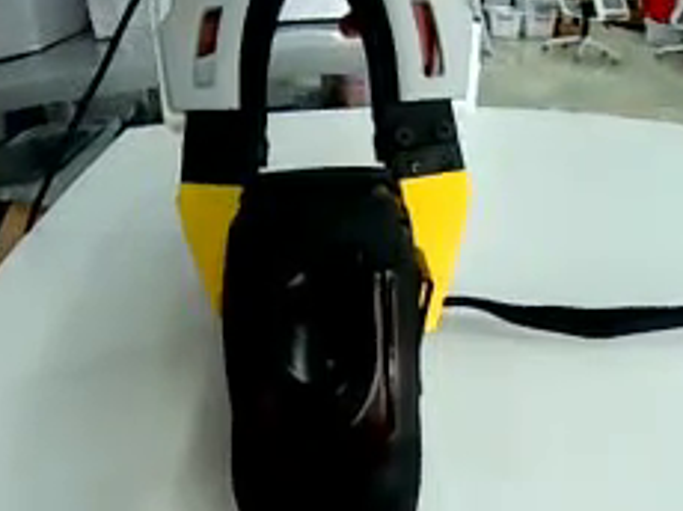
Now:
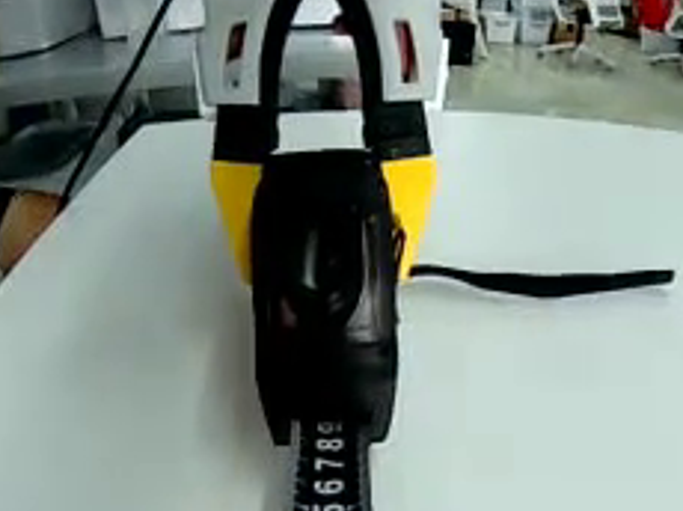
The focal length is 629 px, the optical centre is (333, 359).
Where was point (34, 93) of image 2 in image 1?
[28, 96]
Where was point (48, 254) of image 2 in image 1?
[16, 278]
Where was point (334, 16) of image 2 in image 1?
[340, 13]
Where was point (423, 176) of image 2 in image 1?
[454, 198]
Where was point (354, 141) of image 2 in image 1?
[364, 153]
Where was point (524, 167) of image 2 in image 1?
[549, 169]
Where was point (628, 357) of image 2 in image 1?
out of view
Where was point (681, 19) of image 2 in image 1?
out of view
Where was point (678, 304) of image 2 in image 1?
out of view
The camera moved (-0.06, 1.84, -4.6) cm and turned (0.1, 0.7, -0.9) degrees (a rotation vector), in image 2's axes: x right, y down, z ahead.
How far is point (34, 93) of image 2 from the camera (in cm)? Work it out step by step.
In image 1: (28, 96)
Lens distortion: too large to triangulate
Depth ≈ 96.5 cm
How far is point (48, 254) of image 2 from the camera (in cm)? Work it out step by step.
In image 1: (16, 278)
Lens distortion: too large to triangulate
Depth ≈ 34.3 cm
